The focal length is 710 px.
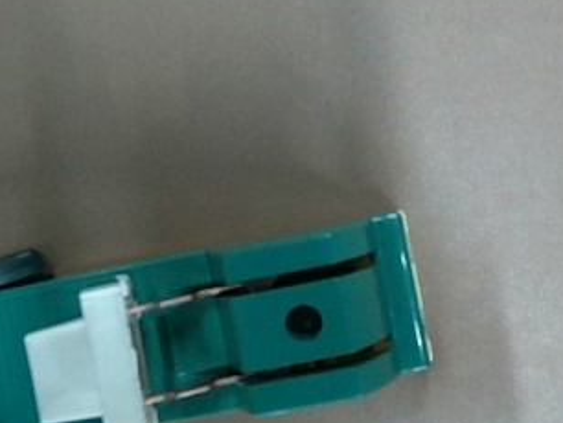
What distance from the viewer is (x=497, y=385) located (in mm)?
210

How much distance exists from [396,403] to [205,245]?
75 millimetres

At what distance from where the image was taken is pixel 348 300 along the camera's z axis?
0.559 feet

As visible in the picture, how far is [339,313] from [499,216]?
69mm

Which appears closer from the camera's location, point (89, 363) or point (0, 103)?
point (89, 363)

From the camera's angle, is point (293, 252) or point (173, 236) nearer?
point (293, 252)

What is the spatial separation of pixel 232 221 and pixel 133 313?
0.052m

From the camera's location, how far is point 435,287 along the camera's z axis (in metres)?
0.211

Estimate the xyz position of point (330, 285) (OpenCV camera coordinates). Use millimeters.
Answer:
(12, 18, 169)

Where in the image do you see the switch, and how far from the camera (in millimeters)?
(258, 339), 171 millimeters

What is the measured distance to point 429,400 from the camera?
212 millimetres

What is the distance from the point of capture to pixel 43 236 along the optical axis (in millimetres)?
224

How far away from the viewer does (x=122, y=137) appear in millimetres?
221

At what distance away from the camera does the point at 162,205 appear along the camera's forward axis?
22.0cm

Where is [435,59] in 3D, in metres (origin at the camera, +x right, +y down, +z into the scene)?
(0.046, -0.046, 0.211)

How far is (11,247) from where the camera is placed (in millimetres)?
226

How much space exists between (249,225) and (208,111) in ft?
0.120
